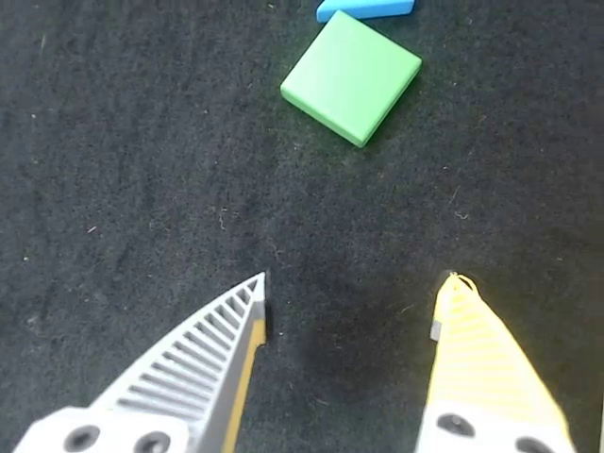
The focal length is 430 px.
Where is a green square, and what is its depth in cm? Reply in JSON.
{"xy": [352, 76], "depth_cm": 14.8}
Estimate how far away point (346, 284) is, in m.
0.15
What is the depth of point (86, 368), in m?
0.15
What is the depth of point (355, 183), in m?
0.15
